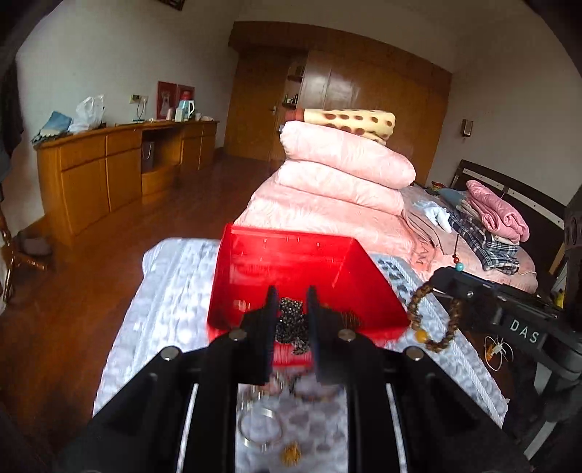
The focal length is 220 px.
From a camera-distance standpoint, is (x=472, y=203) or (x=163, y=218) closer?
(x=472, y=203)

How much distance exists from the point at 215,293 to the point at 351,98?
11.446ft

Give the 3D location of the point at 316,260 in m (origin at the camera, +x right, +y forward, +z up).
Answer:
(0.048, 0.440, -0.042)

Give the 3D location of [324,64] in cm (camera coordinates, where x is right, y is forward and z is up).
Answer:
(48.3, 258.6, 262.5)

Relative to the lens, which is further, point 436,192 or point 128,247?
point 436,192

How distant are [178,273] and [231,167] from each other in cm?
300.6

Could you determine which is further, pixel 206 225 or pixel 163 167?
pixel 163 167

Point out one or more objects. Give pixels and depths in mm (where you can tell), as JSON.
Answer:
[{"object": "silver bangle", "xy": [260, 426]}, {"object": "red open box", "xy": [291, 262], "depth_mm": 430}, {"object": "dark beaded necklace", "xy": [291, 324]}, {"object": "beaded bracelet", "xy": [317, 391]}, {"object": "white patterned cloth", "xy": [171, 291], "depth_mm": 297}, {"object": "wooden sideboard", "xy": [109, 171], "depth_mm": 1088}]

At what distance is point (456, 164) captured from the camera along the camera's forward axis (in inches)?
91.22

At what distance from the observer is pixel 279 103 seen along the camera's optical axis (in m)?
3.357

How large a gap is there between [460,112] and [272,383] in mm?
3697

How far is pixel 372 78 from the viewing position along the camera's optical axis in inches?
101.36

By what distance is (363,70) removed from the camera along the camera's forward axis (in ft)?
8.340

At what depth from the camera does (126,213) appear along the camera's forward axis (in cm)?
134.9

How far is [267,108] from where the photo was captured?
3433 millimetres

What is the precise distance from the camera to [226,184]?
92.48 inches

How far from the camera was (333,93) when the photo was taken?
2800 millimetres

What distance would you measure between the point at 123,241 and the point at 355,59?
11.956ft
